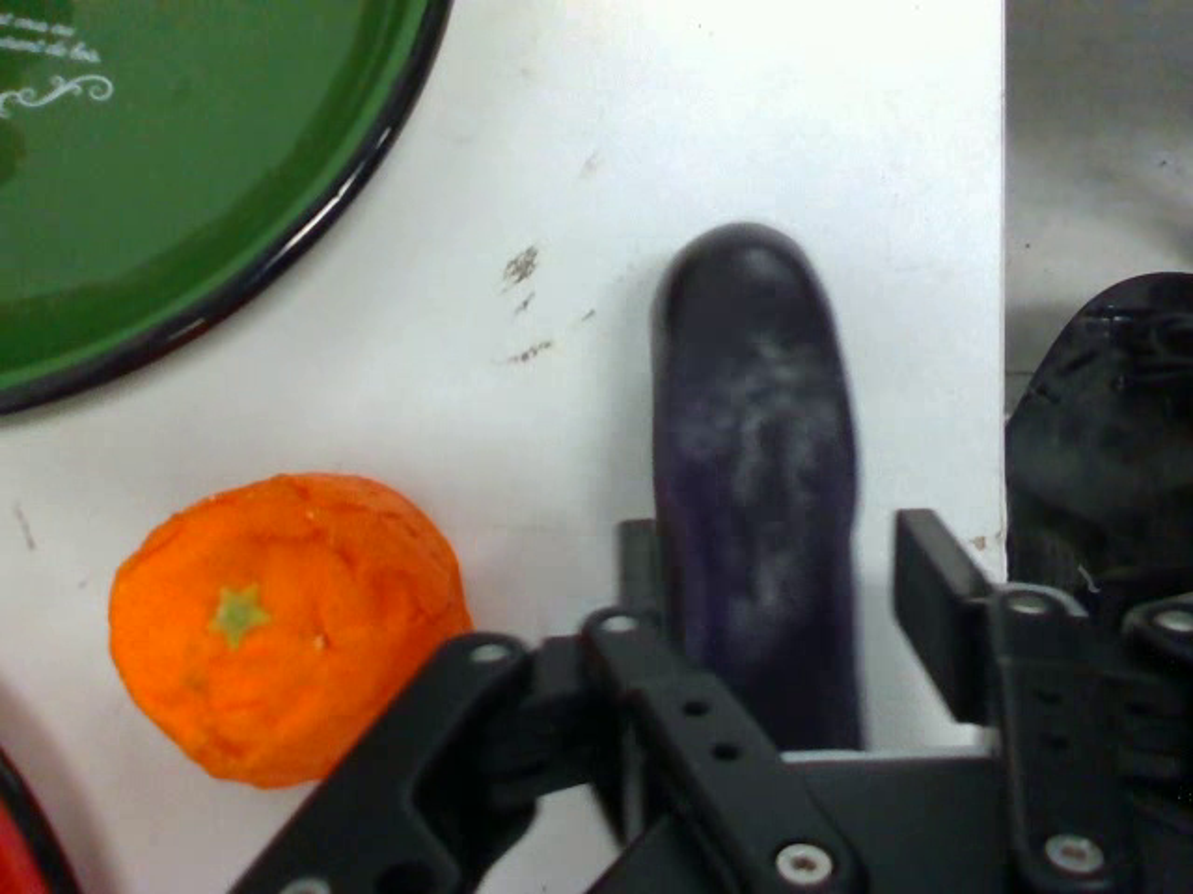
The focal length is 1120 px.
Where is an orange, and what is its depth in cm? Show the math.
Pixel: (280, 624)
Endpoints: (161, 731), (398, 491)
Size in the image = √((398 − 161)² + (731 − 491)²) = 337 px
Actual size ≈ 6.1 cm
Distance from the camera = focal length × actual size / size in the image = 1120 × 6.1 / 337 = 20.3 cm
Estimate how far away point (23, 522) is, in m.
0.24
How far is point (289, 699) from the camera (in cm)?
18.7
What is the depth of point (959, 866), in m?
0.10
